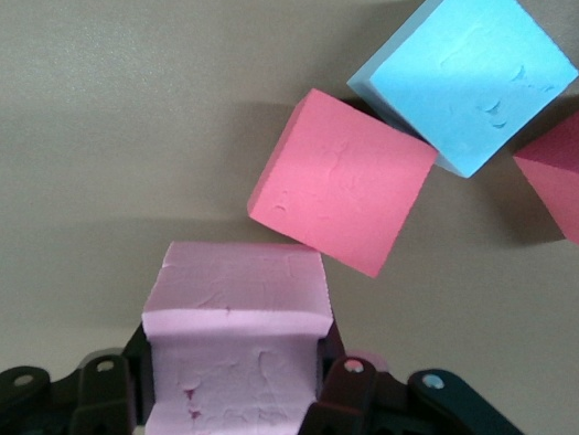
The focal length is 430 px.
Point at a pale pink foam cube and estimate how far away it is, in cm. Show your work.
Pixel: (237, 314)
Edge pixels: (150, 341), (317, 341)
Span in pixels = 317 - 150 = 167 px
True span ~ 5.2 cm
Depth = focal length * true span / span in pixels = 430 * 5.2 / 167 = 13.4 cm
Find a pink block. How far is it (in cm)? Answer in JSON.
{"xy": [343, 177], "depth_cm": 18.0}
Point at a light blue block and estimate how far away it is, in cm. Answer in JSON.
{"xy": [470, 69], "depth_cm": 17.0}
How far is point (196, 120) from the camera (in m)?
0.237
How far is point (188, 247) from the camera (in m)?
0.178
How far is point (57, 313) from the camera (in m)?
0.265
